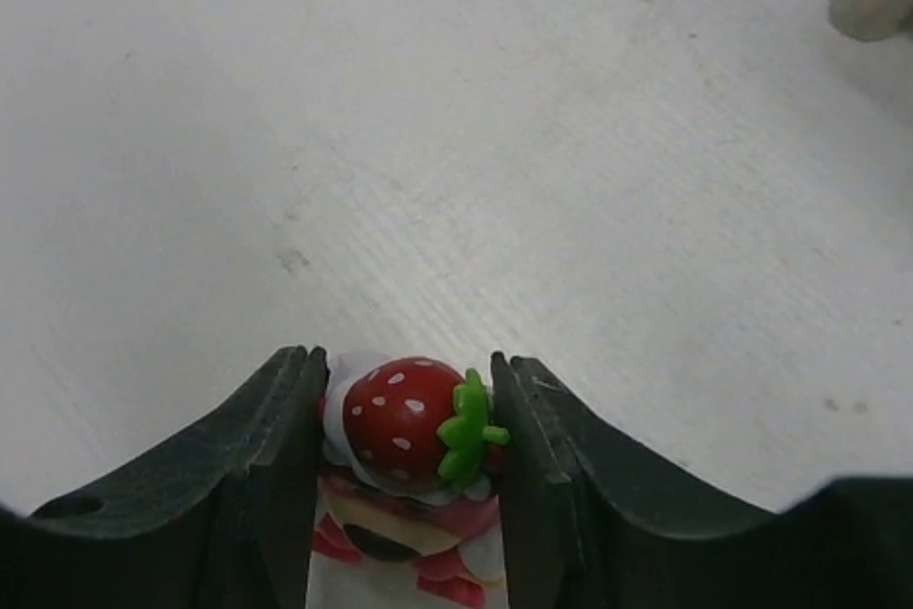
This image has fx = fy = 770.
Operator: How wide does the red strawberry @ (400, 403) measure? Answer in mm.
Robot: 15
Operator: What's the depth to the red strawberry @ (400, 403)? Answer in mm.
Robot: 116
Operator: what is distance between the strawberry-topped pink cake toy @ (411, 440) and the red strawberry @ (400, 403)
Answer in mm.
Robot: 6
